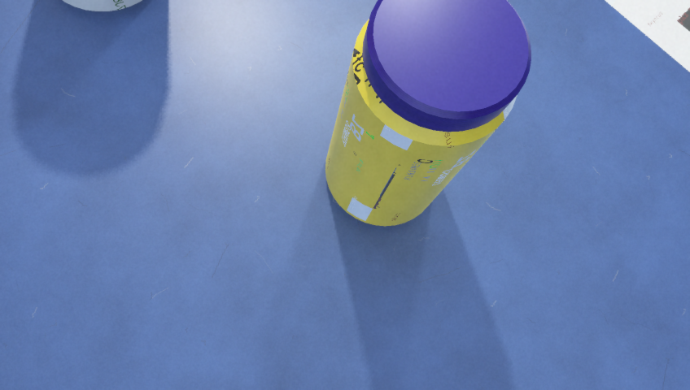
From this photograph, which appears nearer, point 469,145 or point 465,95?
point 465,95

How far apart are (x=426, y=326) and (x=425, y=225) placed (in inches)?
2.29

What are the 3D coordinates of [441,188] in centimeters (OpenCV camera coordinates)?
(4.8, -0.3, 29.0)

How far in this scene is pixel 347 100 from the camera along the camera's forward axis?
0.248 m

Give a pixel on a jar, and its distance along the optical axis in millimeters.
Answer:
[422,101], 204 millimeters

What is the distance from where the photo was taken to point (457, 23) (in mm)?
216

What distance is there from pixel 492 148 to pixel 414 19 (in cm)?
16.9

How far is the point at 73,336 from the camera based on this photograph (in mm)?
303

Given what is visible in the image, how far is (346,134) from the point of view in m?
0.264

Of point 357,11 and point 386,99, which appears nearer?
point 386,99

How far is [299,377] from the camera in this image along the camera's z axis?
0.310m

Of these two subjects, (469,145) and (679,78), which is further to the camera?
(679,78)

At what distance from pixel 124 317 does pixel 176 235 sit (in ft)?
0.166

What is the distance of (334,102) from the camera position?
1.188ft

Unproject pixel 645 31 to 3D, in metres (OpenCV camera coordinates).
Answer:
(0.209, -0.114, 0.408)

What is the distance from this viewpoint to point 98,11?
36.2 centimetres

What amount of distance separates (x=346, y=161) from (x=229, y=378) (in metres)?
0.130

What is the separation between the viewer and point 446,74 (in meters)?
0.209
